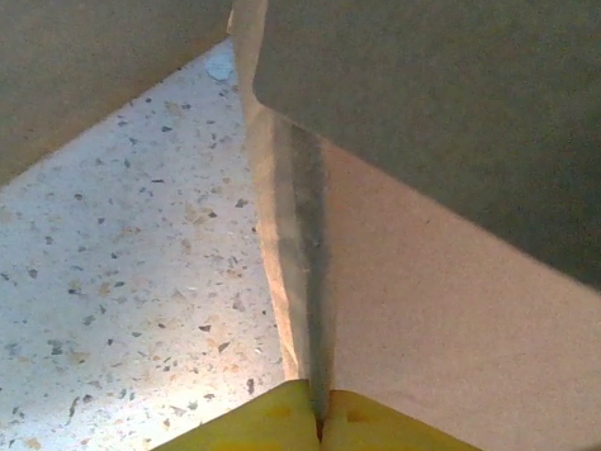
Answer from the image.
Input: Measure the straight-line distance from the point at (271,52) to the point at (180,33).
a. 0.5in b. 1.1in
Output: b
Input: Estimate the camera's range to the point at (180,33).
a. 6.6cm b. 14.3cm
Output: b
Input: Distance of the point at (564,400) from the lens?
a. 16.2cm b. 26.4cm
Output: a
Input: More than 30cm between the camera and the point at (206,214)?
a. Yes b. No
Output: b
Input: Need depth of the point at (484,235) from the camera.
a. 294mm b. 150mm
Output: b
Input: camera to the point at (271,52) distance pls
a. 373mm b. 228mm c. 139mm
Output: c
